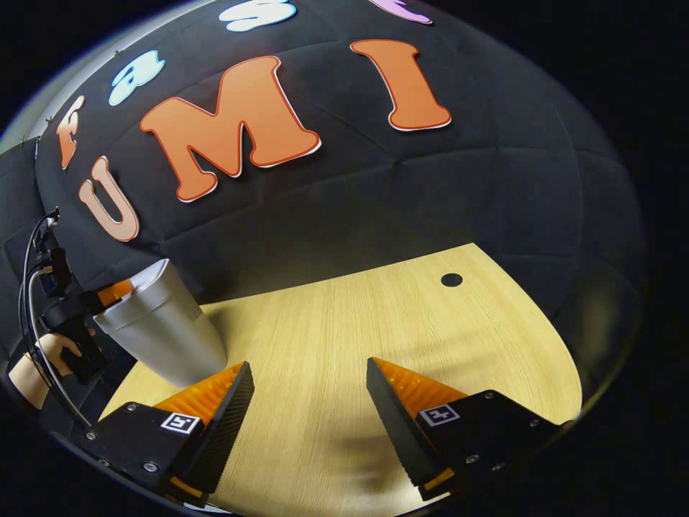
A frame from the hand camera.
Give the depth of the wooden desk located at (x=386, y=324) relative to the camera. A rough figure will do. 45 cm
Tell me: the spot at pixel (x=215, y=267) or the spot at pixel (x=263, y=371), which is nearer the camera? The spot at pixel (x=263, y=371)
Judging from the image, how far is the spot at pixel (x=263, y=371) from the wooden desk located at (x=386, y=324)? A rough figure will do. 28 cm
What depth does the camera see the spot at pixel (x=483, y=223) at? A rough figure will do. 55 cm
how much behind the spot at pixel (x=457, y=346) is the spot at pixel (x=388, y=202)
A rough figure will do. 17 cm
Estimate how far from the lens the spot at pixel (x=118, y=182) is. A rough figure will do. 35 cm
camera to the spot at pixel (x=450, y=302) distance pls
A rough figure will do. 45 cm
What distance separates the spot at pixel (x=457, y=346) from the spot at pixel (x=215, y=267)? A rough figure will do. 62 cm
